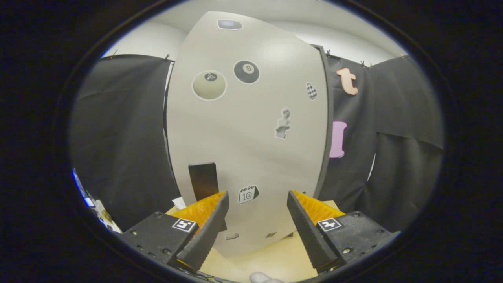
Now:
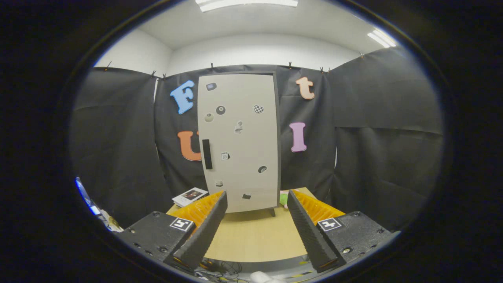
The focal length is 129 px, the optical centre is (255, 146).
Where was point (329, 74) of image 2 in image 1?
[371, 70]
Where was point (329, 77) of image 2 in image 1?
[371, 73]
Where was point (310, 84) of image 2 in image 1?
[353, 77]
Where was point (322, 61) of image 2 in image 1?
[360, 56]
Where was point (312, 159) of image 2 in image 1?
[346, 167]
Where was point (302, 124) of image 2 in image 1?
[344, 124]
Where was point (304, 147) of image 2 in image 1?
[341, 154]
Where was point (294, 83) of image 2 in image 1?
[335, 73]
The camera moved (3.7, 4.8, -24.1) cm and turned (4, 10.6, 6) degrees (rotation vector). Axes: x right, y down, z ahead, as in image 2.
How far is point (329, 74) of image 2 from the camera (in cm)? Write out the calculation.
In image 1: (371, 70)
Lens distortion: too large to triangulate
Estimated depth ≈ 105.1 cm
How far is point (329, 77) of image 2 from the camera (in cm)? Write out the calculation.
In image 1: (371, 73)
Lens distortion: too large to triangulate
Estimated depth ≈ 107.4 cm
